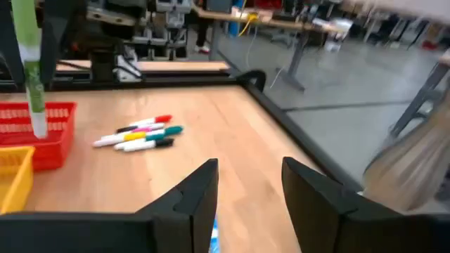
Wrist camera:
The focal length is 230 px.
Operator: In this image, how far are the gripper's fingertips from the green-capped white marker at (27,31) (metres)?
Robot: 0.173
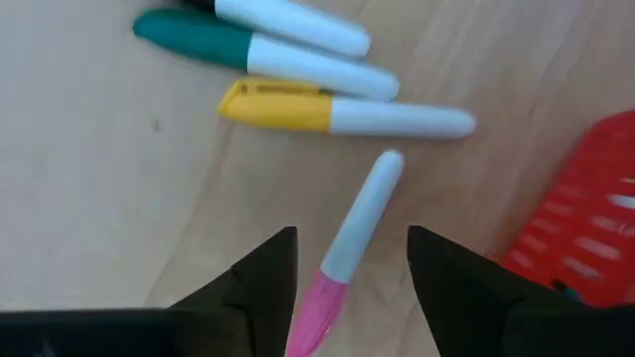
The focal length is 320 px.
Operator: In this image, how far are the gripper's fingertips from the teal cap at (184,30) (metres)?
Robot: 0.091
